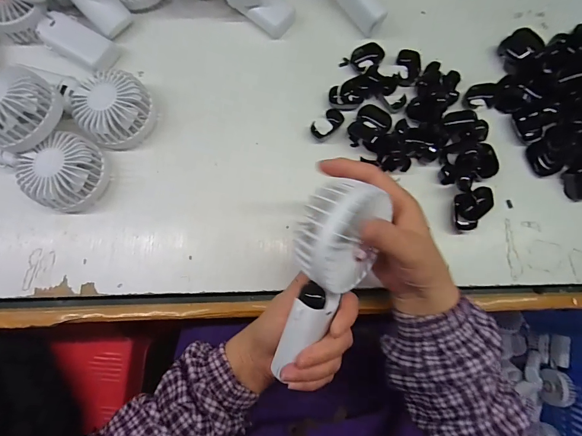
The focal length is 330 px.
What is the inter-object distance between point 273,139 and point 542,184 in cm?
32.9

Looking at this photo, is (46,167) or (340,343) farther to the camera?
(46,167)

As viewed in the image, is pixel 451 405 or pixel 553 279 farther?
pixel 553 279

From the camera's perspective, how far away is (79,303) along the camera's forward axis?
1.320 feet

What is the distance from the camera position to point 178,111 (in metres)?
0.423

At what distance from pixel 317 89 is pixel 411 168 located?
156 millimetres

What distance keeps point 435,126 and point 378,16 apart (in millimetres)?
150

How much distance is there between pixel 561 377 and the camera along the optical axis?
89.8 centimetres

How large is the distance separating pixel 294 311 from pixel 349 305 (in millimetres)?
54

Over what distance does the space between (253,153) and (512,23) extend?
15.21 inches

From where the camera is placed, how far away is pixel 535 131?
0.402 metres

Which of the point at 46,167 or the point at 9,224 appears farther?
the point at 9,224

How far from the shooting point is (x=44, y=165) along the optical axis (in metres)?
0.355

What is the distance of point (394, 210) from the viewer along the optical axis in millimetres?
274

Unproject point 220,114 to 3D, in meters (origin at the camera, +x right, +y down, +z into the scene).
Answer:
(-0.091, -0.133, 0.426)

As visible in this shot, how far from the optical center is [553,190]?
1.306 ft

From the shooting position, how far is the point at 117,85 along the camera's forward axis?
0.375 m

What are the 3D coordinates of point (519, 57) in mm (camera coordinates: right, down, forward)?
(284, -199, 412)

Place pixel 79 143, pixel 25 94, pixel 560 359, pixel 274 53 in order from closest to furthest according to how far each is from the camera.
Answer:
pixel 25 94 → pixel 79 143 → pixel 274 53 → pixel 560 359

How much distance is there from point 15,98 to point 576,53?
2.116 feet

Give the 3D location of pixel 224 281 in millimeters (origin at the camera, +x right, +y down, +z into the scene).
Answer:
(-75, 72, 376)

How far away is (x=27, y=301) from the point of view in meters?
0.397

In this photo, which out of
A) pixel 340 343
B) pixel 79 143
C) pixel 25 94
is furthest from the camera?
pixel 79 143
